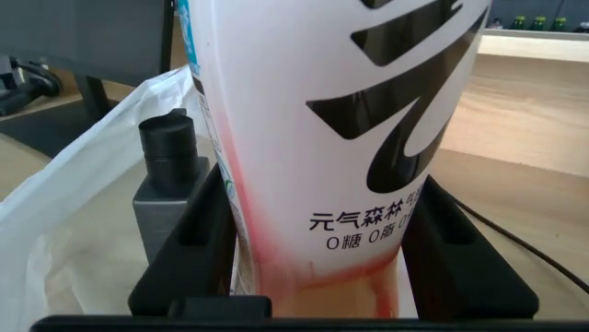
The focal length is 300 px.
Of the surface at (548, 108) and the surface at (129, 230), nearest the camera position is the surface at (129, 230).
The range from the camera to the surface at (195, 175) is seven inches.
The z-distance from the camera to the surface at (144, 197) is seven inches.
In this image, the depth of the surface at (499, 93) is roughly sixteen inches.
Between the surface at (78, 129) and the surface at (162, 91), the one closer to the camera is the surface at (162, 91).
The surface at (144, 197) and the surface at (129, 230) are seven inches apart.
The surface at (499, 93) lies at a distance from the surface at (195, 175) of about seventeen inches.
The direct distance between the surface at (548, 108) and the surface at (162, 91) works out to nineteen inches.
